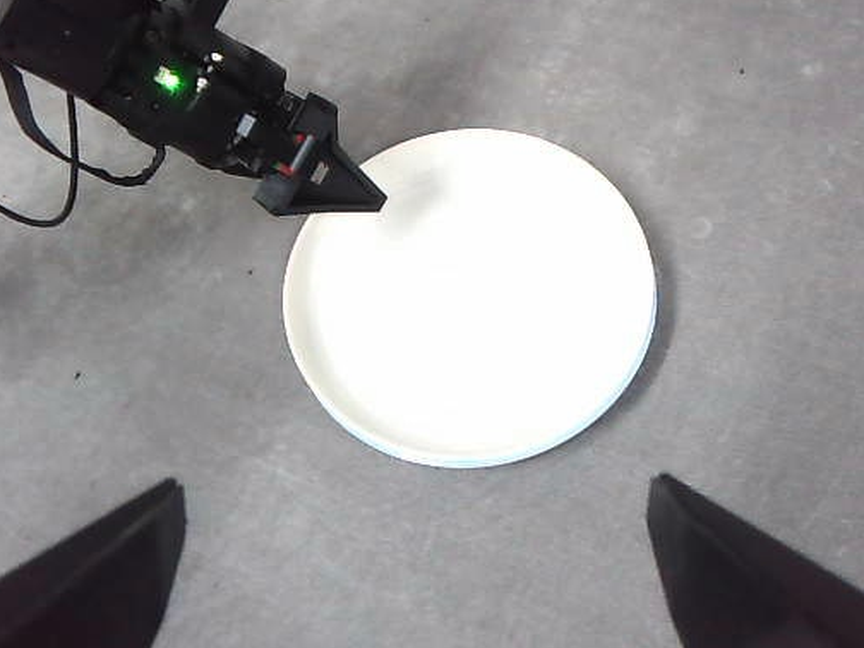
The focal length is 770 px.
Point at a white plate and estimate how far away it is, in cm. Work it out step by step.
Position in the image: (468, 319)
Edges: (343, 425), (600, 175)
Apparent span = sqrt((600 - 343)^2 + (425 - 175)^2) = 359 px
Actual span: about 20.5 cm
Depth = focal length * actual span / apparent span = 770 * 20.5 / 359 = 44.0 cm
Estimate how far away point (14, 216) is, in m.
0.534
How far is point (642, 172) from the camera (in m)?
0.476
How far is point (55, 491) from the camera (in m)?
0.437
